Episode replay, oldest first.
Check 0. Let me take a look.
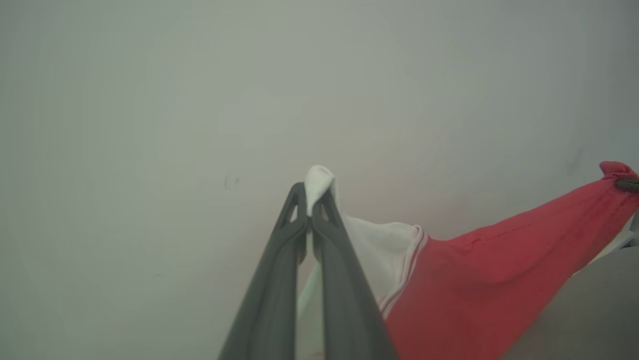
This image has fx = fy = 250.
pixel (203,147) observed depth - 32.6 cm
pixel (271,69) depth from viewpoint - 31.4 cm
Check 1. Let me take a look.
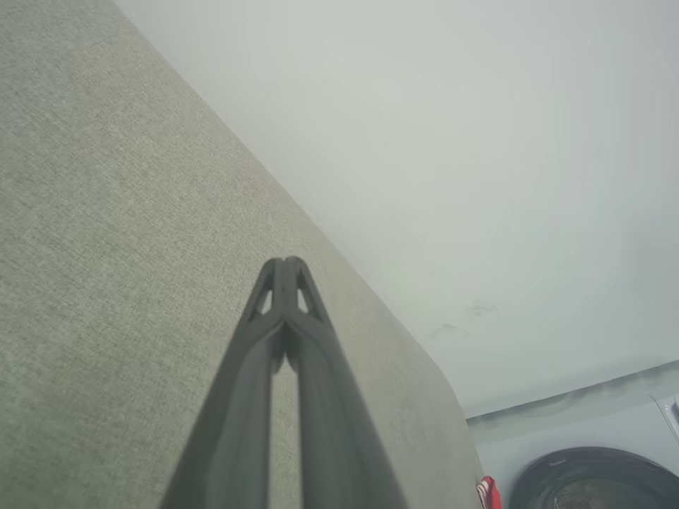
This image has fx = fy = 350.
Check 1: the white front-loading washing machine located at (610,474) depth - 86.9 cm
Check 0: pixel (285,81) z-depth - 32.2 cm
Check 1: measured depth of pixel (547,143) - 63.7 cm
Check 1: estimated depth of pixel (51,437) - 12.0 cm
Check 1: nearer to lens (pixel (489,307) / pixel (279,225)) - pixel (279,225)
